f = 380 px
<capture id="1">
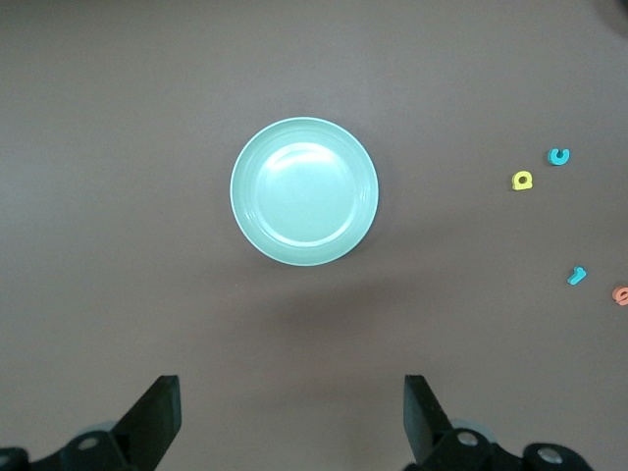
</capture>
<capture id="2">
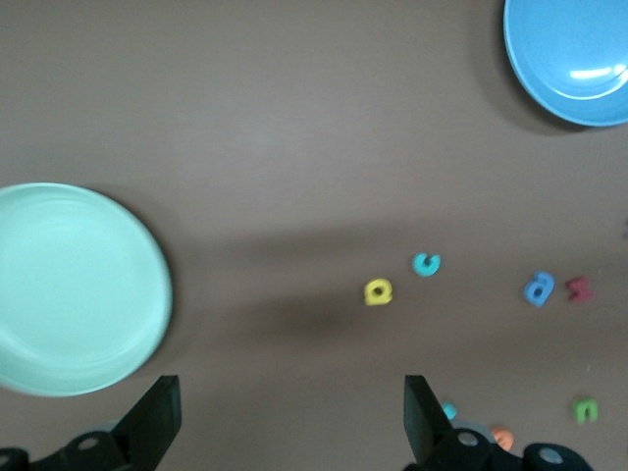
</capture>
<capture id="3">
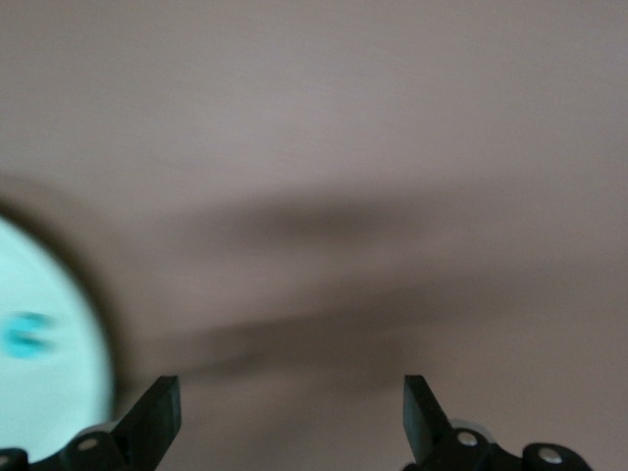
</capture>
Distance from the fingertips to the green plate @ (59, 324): 14.0 cm.
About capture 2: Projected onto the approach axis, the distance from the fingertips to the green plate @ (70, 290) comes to 21.4 cm.
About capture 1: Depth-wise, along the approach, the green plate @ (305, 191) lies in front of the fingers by 37.2 cm.
